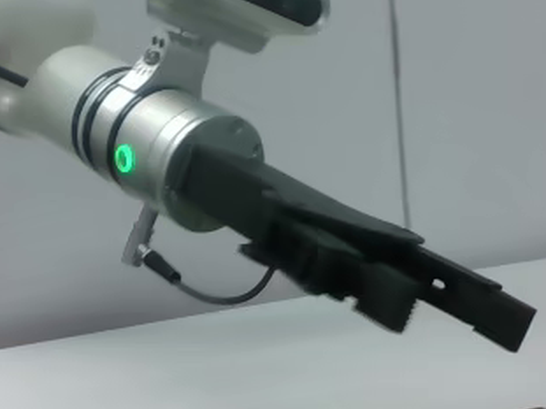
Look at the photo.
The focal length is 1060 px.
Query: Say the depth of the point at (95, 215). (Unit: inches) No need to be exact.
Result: 35 inches.
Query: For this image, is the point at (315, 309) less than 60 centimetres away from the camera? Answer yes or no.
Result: No.
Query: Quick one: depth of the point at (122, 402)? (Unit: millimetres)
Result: 731 millimetres.
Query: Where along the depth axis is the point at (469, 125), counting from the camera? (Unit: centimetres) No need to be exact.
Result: 94 centimetres.
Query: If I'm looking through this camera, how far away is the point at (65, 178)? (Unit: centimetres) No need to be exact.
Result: 87 centimetres.
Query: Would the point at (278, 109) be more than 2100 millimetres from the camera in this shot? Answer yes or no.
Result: No.
